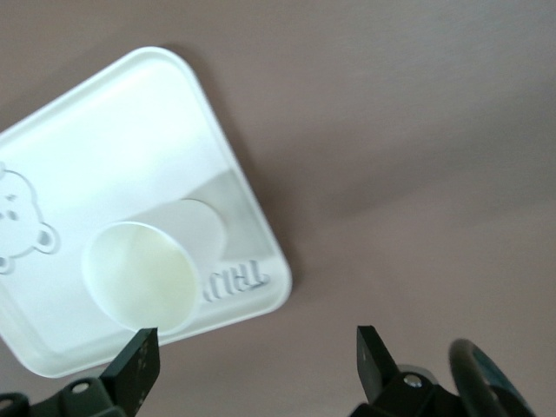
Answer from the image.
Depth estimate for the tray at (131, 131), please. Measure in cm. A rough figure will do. 26
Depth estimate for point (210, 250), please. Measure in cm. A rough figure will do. 24
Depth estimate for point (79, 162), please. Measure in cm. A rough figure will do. 27
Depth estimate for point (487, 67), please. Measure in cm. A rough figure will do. 21
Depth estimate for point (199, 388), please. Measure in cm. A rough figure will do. 33
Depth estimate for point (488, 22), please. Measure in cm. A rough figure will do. 20
